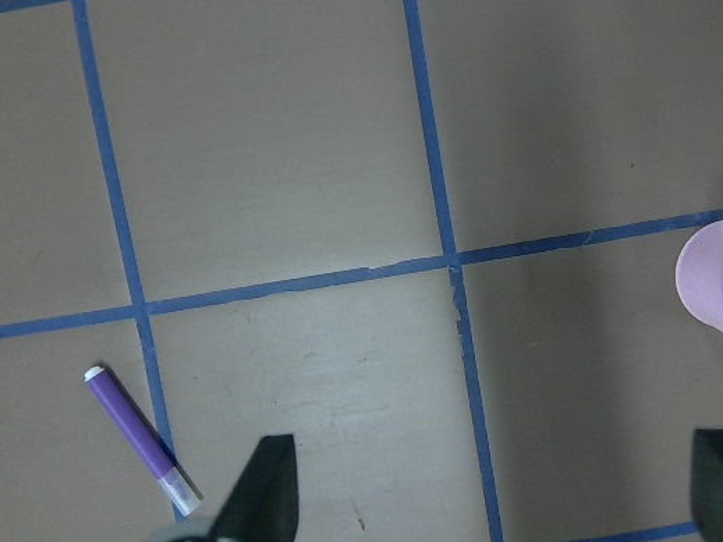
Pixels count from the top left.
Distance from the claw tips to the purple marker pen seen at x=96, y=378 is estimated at 0.43 m.
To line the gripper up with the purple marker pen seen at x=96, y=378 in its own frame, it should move 0.27 m to the left and 0.10 m down.
